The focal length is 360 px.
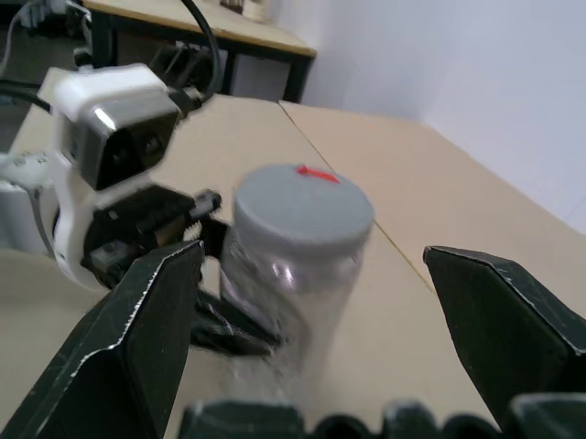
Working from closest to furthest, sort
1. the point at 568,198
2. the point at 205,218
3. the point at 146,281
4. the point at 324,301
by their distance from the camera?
the point at 146,281, the point at 324,301, the point at 205,218, the point at 568,198

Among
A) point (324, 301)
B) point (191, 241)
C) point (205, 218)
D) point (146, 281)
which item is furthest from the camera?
point (205, 218)

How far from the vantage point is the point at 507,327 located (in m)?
0.069

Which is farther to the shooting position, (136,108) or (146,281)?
(136,108)

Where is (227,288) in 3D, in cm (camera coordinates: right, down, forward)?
(-2.6, 2.9, 15.1)

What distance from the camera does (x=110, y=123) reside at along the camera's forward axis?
13.6cm

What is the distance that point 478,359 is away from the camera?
0.259 feet

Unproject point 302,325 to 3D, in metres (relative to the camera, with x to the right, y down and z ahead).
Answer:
(0.005, 0.040, 0.138)

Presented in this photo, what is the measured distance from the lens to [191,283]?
91 millimetres

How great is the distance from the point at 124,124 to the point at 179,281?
8.6 centimetres

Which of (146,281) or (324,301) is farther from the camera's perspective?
(324,301)

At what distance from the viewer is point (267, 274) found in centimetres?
12.8

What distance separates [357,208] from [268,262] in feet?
0.122

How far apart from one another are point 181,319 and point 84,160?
0.330 feet

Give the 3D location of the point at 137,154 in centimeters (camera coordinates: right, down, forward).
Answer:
(-6.8, -3.0, 16.1)

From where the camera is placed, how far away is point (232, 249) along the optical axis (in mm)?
140

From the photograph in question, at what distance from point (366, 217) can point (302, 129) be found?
0.542 m

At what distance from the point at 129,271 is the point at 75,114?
0.094 metres

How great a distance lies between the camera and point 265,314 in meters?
0.142

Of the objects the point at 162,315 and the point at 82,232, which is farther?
the point at 82,232

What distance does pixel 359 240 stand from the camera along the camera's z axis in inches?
4.80

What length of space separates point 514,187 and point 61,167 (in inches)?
28.55

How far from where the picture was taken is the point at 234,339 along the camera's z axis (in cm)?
14.5
